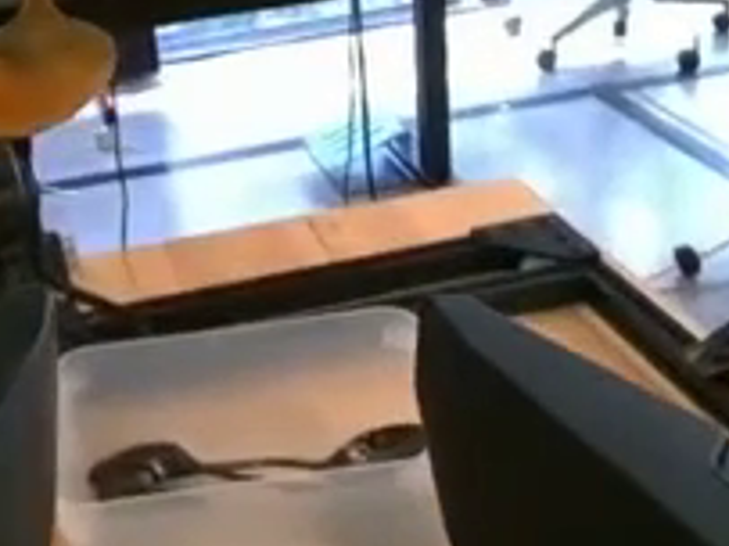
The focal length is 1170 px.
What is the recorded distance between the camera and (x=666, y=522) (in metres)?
0.072

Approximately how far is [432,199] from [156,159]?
7.457ft

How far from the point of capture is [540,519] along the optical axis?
87 millimetres

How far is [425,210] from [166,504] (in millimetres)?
384

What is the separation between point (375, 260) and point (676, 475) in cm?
69.3

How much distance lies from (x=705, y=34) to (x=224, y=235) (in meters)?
3.113

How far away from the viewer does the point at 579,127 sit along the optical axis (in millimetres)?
3172

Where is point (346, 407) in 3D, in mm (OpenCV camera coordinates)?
(-13, 70, 638)

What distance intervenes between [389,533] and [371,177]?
7.815 ft

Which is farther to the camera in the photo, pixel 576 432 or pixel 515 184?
pixel 515 184

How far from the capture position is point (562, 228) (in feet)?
2.598

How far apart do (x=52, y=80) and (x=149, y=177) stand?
2753mm

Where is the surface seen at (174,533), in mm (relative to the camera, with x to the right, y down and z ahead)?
(-84, 112, 513)

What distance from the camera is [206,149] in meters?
3.098

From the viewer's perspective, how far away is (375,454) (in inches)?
23.46

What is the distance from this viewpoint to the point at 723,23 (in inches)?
143.20

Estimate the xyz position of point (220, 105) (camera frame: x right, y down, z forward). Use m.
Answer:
(-0.425, -0.489, 3.366)

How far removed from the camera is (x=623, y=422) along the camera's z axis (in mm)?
84

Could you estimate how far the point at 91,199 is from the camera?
283.7 centimetres
